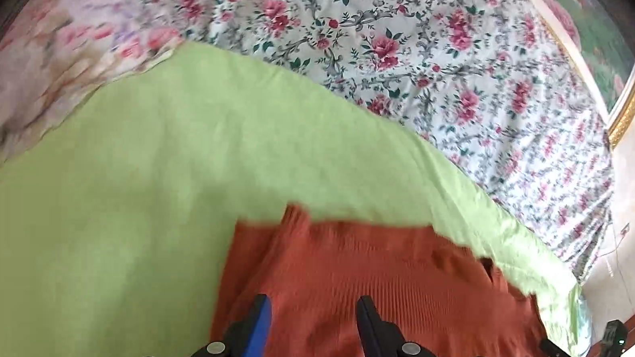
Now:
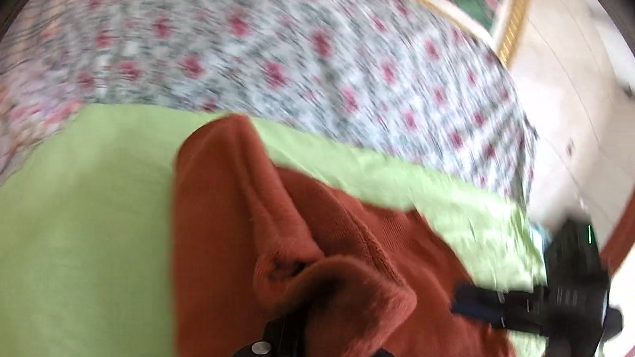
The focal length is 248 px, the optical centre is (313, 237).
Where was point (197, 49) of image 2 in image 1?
[397, 34]
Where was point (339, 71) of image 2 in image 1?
[520, 131]
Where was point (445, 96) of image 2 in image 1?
[571, 178]
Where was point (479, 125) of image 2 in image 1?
[582, 209]
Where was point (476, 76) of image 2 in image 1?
[595, 164]
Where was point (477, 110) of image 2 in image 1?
[585, 194]
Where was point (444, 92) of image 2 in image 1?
[572, 174]
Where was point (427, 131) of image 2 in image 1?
[548, 204]
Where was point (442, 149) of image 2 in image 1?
[551, 222]
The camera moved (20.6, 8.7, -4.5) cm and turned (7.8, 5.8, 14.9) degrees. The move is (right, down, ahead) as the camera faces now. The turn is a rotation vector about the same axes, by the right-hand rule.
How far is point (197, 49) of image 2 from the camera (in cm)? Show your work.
Same point in image 1: (397, 34)
Lens distortion: too large to triangulate
Depth: about 28.8 cm
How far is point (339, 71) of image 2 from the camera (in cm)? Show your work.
Same point in image 1: (520, 131)
Lens distortion: too large to triangulate
Depth: about 36.6 cm
